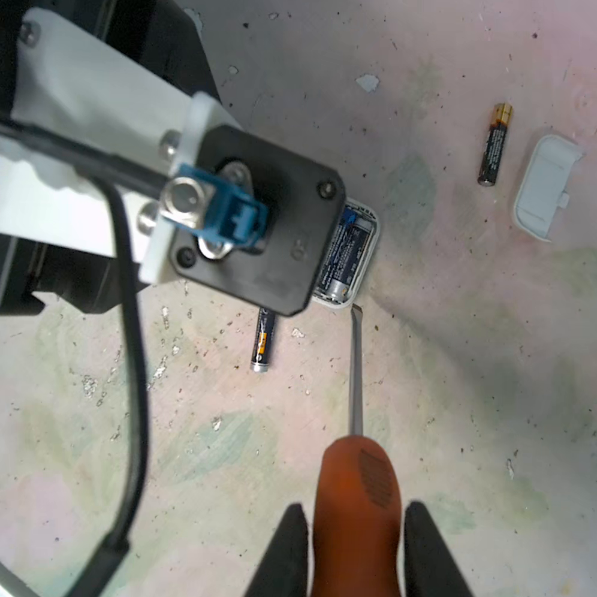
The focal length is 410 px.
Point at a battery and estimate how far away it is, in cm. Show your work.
Location: (498, 132)
Edge pixels: (485, 185), (504, 103)
Size in the image = √((504 - 485)² + (185 - 103)²) = 84 px
Physical size ≈ 4.5 cm
Depth = focal length · physical size / size in the image = 410 · 4.5 / 84 = 22.0 cm
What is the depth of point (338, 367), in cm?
23.0
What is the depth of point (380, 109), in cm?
23.1
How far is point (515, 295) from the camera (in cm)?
24.5
